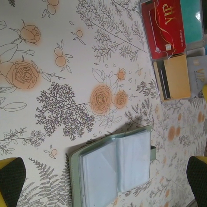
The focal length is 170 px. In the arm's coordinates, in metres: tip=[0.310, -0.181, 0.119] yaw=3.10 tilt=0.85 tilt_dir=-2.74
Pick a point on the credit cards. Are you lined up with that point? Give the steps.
Credit cards: at (163, 28)
Spot straight below the gripper: (29, 130)
Error right in the image: about 0.211 m
Error up in the image: about 0.133 m
Image right, in the arm's axes = (cos(yaw), sin(yaw)) = (cos(3.10), sin(3.10)) = (-0.999, 0.042)
Image up, in the arm's axes = (-sin(yaw), cos(yaw)) = (-0.042, -0.999)
Move = error right * image right + error up * image up = 0.211 * (-0.999, 0.042) + 0.133 * (-0.042, -0.999) = (-0.216, -0.124) m
New position = tip + move = (0.310, -0.181) + (-0.216, -0.124) = (0.094, -0.305) m
Length of the move = sqrt((-0.216)^2 + (-0.124)^2) = 0.249 m
Lined up (within 0.02 m)? 0.249 >= 0.02, so no
